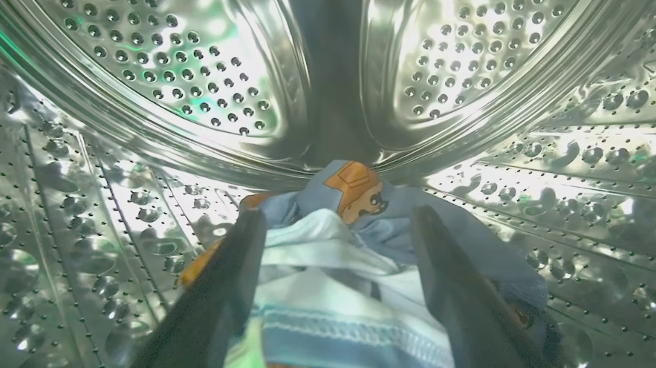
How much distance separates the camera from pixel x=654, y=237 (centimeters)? approx. 18.2 centimeters
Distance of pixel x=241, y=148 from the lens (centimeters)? approx. 32.6 centimeters
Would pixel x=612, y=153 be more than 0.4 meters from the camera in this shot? no
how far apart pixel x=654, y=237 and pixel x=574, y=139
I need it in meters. approx. 0.084 meters
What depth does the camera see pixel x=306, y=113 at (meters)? approx. 0.308 meters
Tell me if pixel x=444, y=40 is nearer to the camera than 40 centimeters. yes
